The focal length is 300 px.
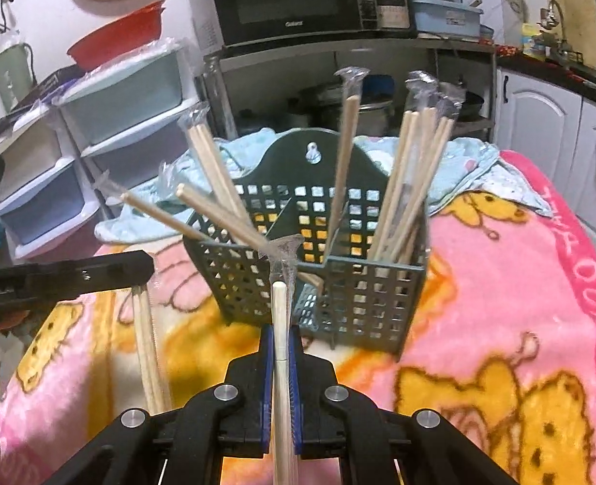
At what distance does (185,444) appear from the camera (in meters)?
0.05

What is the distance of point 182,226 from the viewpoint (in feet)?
0.66

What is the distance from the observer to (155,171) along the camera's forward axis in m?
0.73

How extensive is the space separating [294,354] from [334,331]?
146 millimetres

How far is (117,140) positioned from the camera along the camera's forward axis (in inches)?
23.65

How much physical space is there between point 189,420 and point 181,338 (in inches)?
9.48

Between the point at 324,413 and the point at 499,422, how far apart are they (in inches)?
8.01

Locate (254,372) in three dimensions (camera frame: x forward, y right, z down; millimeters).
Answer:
(86, -13, 41)

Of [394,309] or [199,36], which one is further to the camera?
[199,36]

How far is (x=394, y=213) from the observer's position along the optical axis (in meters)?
0.21

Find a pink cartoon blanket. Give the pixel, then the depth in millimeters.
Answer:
[500, 311], 240 millimeters

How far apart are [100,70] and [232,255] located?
647 millimetres

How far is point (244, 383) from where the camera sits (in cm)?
8.1

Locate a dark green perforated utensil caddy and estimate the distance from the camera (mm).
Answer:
(360, 292), 196 mm

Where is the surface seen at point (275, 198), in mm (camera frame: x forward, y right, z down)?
(258, -19, -38)

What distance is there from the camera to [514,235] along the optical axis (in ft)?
1.03

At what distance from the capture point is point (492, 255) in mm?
298

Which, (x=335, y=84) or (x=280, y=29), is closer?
(x=280, y=29)

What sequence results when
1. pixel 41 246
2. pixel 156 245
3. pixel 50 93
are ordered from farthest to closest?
pixel 41 246, pixel 50 93, pixel 156 245
